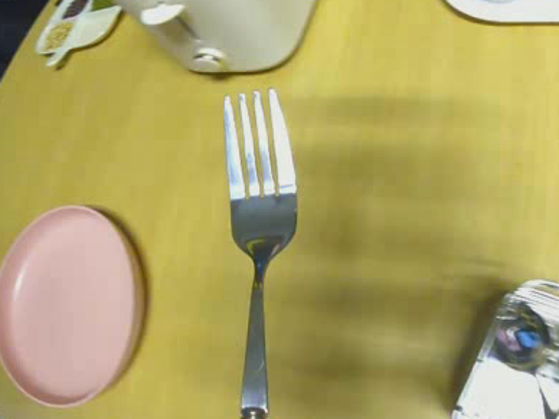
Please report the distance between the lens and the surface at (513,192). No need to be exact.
That's 32 cm.
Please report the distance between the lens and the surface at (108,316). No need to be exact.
That's 40 cm.
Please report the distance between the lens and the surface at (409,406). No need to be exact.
That's 29 cm.
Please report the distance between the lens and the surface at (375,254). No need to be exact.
That's 34 cm.
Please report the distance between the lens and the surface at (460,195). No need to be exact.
That's 33 cm.
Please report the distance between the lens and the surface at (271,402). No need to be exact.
That's 33 cm.
